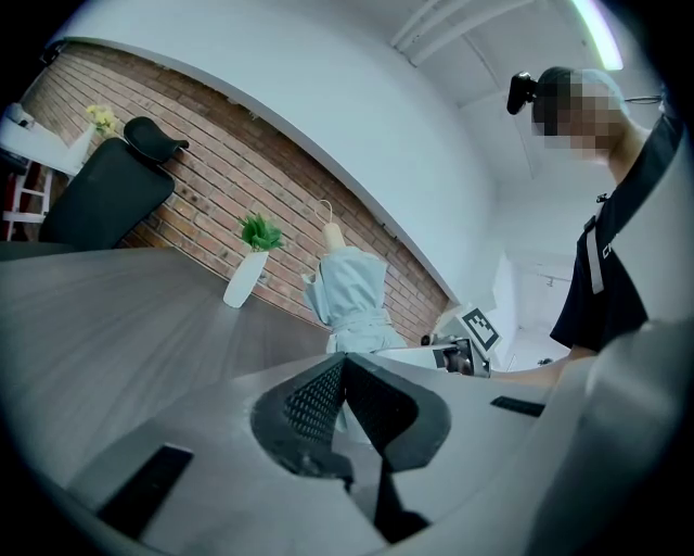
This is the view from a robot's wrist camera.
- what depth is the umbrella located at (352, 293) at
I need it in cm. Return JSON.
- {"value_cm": 17.8}
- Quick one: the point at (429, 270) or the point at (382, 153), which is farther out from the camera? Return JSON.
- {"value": "point at (429, 270)"}
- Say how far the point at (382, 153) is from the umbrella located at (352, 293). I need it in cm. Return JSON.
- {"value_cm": 86.9}
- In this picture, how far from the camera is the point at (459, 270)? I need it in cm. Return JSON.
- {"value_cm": 120.5}
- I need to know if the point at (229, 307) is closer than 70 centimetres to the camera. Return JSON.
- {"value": true}
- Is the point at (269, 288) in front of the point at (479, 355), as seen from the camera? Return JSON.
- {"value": false}
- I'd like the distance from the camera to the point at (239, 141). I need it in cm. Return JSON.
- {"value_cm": 54.0}
